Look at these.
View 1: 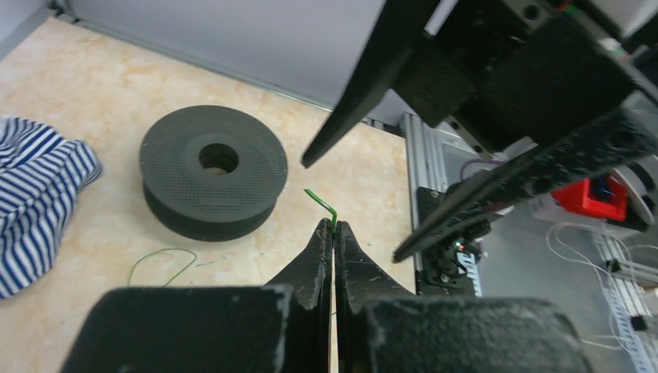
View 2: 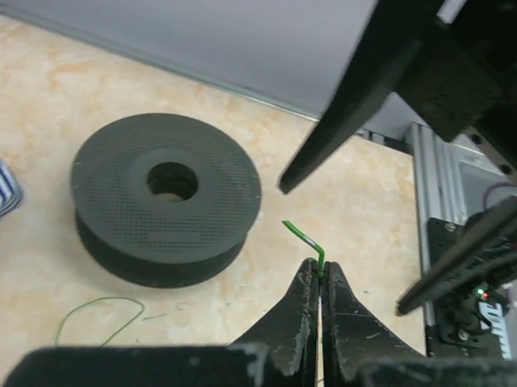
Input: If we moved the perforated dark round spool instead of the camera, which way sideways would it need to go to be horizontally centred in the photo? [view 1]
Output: Right
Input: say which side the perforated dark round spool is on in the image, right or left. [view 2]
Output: Left
